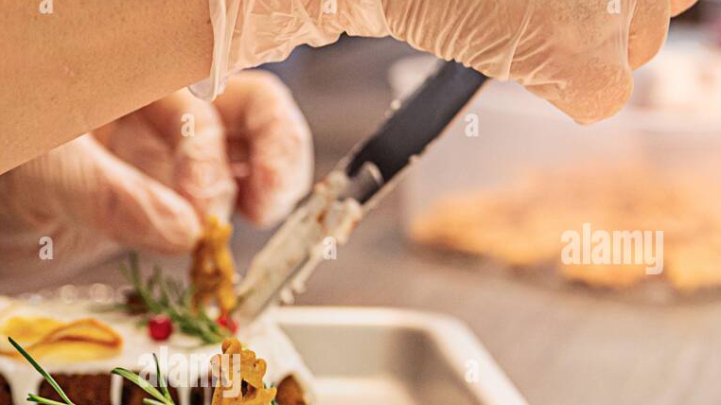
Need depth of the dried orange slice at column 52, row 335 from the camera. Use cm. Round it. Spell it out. Sixty-three centimetres.
